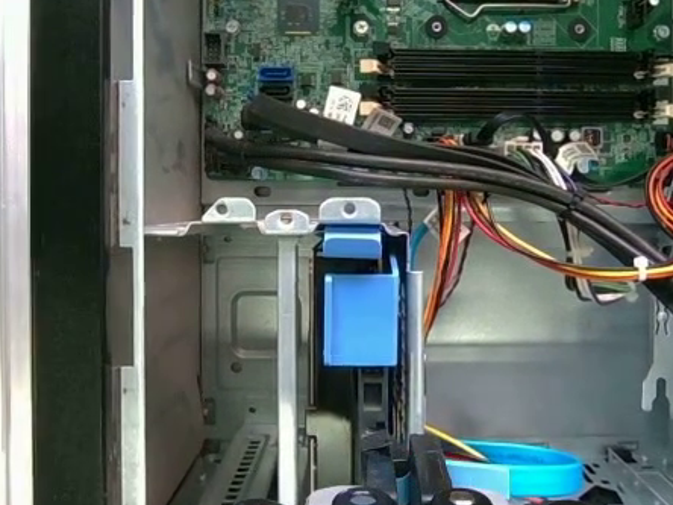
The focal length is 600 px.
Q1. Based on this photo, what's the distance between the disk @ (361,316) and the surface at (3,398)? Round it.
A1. 26 centimetres

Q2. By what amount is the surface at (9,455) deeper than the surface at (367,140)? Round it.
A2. 11 centimetres

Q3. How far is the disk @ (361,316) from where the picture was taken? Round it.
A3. 17 centimetres

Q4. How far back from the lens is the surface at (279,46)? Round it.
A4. 31 centimetres

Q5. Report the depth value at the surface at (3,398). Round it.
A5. 34 centimetres

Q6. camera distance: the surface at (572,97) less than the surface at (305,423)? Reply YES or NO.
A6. NO

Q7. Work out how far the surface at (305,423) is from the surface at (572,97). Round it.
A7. 22 centimetres

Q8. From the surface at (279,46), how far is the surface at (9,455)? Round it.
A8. 27 centimetres

